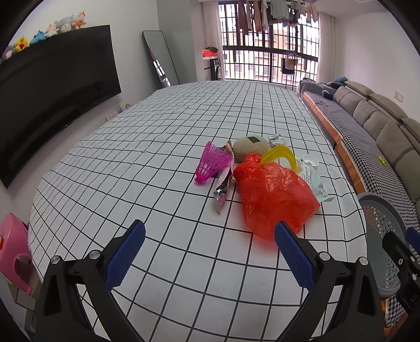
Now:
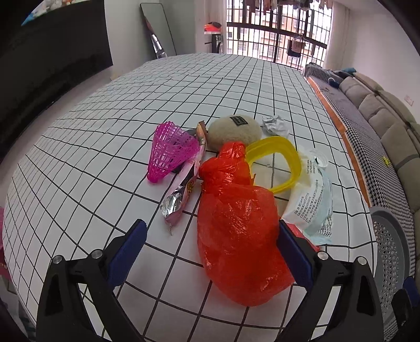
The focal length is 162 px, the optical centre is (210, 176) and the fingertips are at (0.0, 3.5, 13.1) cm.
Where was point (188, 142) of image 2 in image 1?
[223, 155]
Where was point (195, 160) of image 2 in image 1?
[230, 165]
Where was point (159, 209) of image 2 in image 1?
[208, 200]
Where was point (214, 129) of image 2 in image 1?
[238, 146]
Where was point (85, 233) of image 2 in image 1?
[146, 223]
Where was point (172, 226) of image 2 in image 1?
[220, 209]
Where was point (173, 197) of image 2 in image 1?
[217, 192]
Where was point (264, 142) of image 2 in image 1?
[272, 151]
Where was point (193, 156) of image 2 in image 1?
[228, 163]
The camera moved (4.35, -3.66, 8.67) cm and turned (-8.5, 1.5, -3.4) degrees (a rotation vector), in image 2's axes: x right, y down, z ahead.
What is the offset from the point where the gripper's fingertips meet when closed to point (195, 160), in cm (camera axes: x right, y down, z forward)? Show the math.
In image 1: (230, 165)
Lens distortion: small
Without the rotation = (230, 165) rotated by (8.5, -1.5, 3.4) degrees = (227, 142)
Disparity in x = 227 - 195 = 32 px
Pixels from centre = 227 - 210 = 17 px
Depth = (focal length × move right - pixels from centre × move ahead) / disparity = (162 × 4.35 - 17 × 8.67) / 32 = (704.7 - 147.39) / 32 = 557.31 / 32 = 17.4 cm
Right of the camera = (x - centre x) × depth / focal length = (195 - 210) × 17.4 / 162 = -1.6 cm
Down from the camera = (y - centre y) × depth / focal length = (160 - 176) × 17.4 / 162 = -1.7 cm
Offset = (right, down, depth) - fingertips = (-1.6, -1.7, 17.4) - (0.0, 3.5, 13.1) = (-1.6, -5.2, 4.3) cm
Between the fingers? no
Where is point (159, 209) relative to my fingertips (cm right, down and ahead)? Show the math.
In image 1: (208, 200)
Lens distortion: small
Without the rotation = (208, 200) rotated by (8.5, -1.5, 3.4) degrees = (203, 176)
Disparity in x = 203 - 159 = 44 px
Pixels from centre = 203 - 210 = -7 px
Depth = (focal length × move right - pixels from centre × move ahead) / disparity = (162 × 4.35 - (-7) × 8.67) / 44 = (704.7 - (-60.69)) / 44 = 765.39 / 44 = 17.4 cm
Right of the camera ≈ -5.7 cm
Down from the camera ≈ 3.7 cm
Offset = (right, down, depth) - fingertips = (-5.7, 3.7, 17.4) - (0.0, 3.5, 13.1) = (-5.7, 0.2, 4.3) cm
Between the fingers? no
